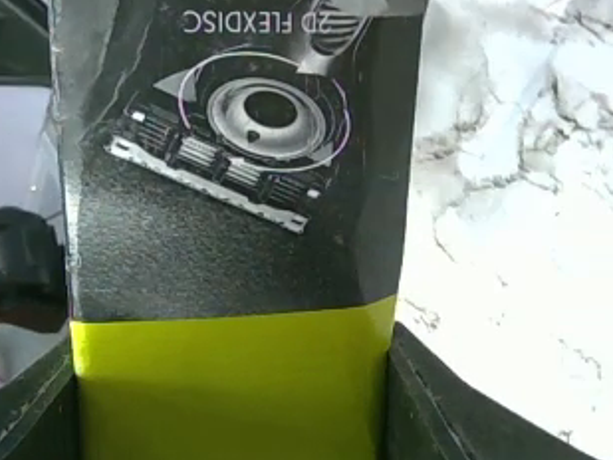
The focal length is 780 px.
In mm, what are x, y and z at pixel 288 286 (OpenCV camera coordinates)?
(-3, 8, 116)

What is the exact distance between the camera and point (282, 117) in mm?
110

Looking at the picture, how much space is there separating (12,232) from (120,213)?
503 millimetres

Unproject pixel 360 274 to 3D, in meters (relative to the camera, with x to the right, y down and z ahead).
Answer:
(0.008, 0.007, 0.119)

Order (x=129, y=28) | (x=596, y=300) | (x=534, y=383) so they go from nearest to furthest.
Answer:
(x=129, y=28), (x=596, y=300), (x=534, y=383)

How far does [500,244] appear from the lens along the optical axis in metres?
0.364

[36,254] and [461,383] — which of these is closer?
[461,383]

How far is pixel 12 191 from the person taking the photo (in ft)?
2.931

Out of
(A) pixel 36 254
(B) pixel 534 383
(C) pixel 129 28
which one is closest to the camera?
(C) pixel 129 28

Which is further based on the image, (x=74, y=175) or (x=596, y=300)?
(x=596, y=300)

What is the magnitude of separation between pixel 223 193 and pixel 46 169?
79.5cm

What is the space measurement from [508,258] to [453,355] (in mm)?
58

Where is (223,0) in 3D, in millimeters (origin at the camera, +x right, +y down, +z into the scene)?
(-11, -31, 104)

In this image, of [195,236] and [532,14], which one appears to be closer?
[195,236]

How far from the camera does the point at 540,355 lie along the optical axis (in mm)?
345

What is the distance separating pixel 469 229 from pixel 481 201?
0.050 ft

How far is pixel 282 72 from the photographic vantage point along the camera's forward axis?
10.9cm

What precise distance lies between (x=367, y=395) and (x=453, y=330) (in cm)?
26.9

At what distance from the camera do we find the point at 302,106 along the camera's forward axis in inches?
4.34

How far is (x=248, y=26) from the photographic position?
0.106 meters

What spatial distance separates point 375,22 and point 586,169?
0.243m

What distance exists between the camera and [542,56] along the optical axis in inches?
13.67

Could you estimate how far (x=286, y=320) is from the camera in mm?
117
